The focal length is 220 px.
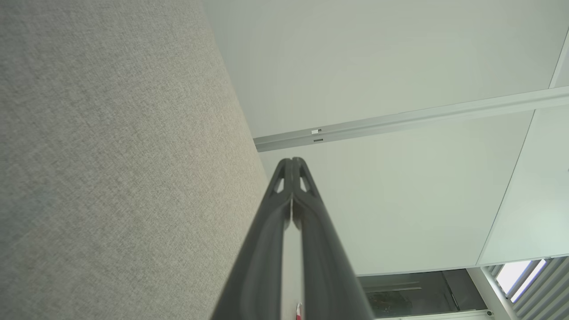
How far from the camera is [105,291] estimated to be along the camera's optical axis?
0.435ft

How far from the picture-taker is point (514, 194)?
78.3 centimetres

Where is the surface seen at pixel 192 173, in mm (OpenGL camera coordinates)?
(-99, -23, -229)

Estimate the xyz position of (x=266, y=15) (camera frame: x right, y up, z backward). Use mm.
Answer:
(-53, 382, -597)

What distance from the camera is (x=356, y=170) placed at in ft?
2.774

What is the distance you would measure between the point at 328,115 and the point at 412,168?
38.0cm

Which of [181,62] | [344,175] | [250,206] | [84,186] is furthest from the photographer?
[344,175]

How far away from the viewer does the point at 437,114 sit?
26.30 inches

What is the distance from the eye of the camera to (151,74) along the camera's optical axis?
0.634ft

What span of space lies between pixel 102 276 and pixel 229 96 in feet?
0.936

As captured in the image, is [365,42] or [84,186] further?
[365,42]

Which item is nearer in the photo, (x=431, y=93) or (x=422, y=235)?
(x=431, y=93)

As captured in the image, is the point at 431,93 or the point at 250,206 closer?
the point at 250,206

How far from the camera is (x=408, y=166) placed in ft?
2.607

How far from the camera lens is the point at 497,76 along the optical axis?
591 millimetres

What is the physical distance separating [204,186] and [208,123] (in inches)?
3.18

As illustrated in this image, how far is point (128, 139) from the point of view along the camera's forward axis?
0.162 metres

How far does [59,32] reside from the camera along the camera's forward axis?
124 mm

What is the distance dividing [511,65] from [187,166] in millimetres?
846

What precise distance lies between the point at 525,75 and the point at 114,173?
0.928m

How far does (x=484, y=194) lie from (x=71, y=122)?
44.76 inches

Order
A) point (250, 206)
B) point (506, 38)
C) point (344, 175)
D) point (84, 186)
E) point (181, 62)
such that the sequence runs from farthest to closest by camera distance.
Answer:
point (344, 175)
point (506, 38)
point (250, 206)
point (181, 62)
point (84, 186)

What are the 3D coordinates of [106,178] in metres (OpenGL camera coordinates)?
(-0.122, -0.018, -0.142)
